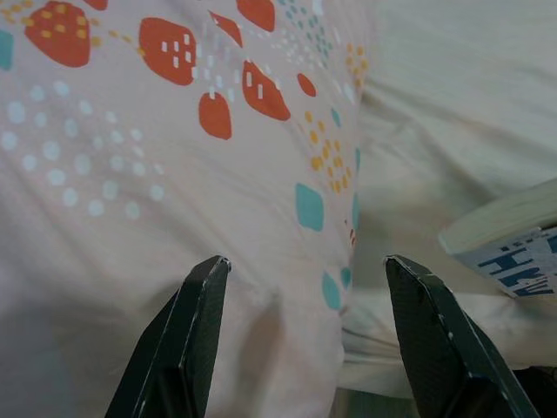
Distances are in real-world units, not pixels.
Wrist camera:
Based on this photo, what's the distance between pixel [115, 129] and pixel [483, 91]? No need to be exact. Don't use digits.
fifteen inches
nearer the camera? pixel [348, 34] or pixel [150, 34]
pixel [150, 34]
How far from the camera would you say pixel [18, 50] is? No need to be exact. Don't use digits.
six inches
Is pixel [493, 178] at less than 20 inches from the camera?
yep
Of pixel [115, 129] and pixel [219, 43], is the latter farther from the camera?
yep
